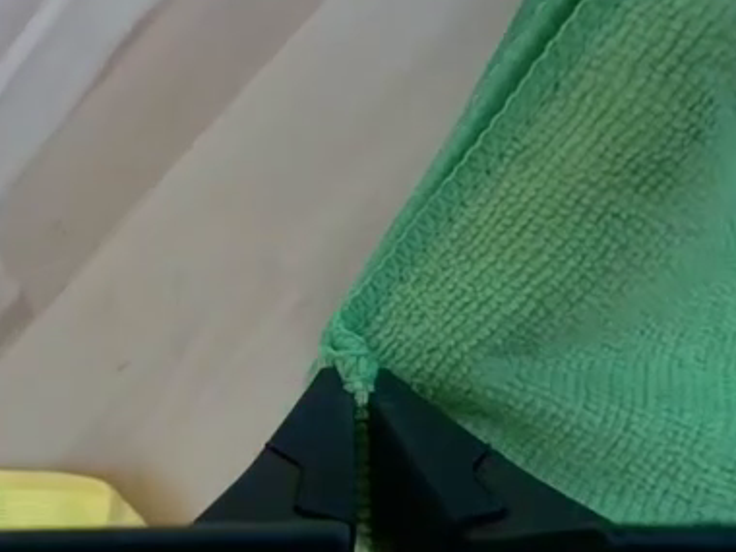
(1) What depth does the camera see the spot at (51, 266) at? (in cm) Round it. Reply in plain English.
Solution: Looking through the camera, the spot at (51, 266) is about 22 cm away.
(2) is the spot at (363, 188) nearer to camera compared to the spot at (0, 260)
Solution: yes
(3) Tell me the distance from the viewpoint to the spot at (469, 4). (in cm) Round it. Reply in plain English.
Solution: The distance from the camera to the spot at (469, 4) comes out to 19 cm.
